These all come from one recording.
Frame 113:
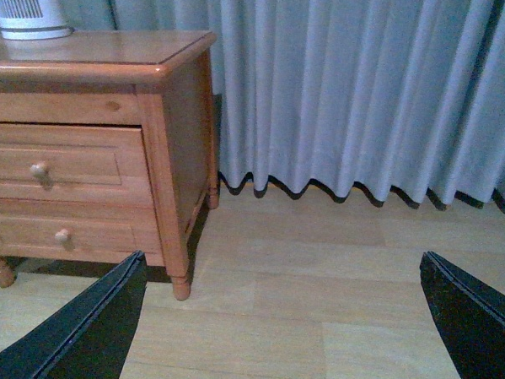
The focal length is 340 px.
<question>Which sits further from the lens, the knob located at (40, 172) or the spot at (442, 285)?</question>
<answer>The knob located at (40, 172) is more distant.</answer>
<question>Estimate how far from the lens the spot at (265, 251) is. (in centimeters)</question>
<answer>Looks like 89.6 cm.</answer>
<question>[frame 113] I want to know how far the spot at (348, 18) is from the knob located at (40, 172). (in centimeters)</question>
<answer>approx 73.8 cm</answer>
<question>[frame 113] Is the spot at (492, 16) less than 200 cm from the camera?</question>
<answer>Yes.</answer>
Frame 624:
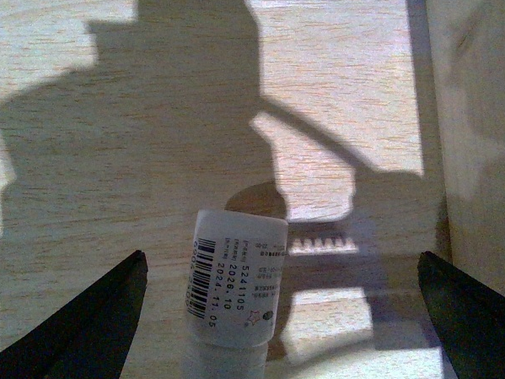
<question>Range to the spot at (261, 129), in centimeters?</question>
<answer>Estimated at 12.9 cm.</answer>
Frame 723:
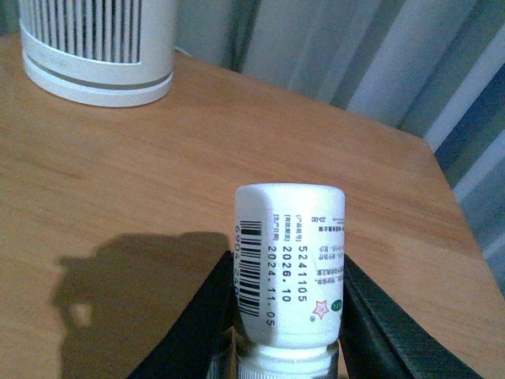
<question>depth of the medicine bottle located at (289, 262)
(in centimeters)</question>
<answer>Depth: 7.6 cm.</answer>
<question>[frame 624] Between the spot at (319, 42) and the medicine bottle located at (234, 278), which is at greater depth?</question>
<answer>That would be the spot at (319, 42).</answer>
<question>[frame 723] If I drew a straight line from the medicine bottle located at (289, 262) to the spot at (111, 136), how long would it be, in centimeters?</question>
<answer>My estimate is 21.5 cm.</answer>
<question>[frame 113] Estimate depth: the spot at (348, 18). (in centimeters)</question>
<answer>Roughly 79.7 cm from the viewpoint.</answer>
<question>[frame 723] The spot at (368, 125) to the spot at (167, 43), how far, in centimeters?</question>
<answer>About 24.7 cm, straight-line.</answer>
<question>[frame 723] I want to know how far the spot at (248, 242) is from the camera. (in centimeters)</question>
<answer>Estimated at 8.1 cm.</answer>
